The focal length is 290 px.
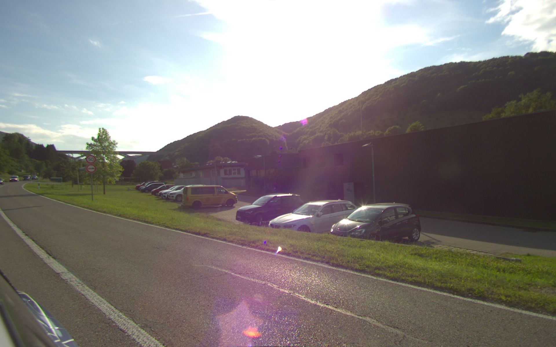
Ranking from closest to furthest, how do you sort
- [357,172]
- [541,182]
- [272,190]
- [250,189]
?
1. [541,182]
2. [357,172]
3. [272,190]
4. [250,189]

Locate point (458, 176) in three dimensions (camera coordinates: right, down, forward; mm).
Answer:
(12005, 274, 18721)

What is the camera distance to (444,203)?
19599 millimetres

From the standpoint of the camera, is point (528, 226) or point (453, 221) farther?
point (453, 221)

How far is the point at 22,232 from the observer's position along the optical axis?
8032 mm

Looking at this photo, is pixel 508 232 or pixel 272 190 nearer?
pixel 508 232

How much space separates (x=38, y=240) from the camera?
22.7 ft

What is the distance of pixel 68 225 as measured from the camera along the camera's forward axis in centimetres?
930

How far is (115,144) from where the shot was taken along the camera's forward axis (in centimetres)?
3592

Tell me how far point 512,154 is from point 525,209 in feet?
9.93

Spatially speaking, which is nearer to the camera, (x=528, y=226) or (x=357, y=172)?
(x=528, y=226)

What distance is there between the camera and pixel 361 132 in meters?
39.6

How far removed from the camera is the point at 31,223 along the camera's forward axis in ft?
32.1

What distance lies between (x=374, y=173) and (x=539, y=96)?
4414cm

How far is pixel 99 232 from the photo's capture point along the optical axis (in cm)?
812

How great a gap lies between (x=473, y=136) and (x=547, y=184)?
436 cm

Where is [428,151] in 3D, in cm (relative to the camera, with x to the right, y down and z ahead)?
(1090, -147, 2041)

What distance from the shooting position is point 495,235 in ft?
39.9

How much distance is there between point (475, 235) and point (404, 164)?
1048 cm

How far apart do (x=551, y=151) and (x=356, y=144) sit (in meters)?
13.1

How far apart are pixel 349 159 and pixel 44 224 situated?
22.6m

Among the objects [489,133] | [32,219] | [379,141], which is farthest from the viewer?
[379,141]

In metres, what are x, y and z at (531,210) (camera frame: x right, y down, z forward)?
(14.01, 1.98, 15.68)
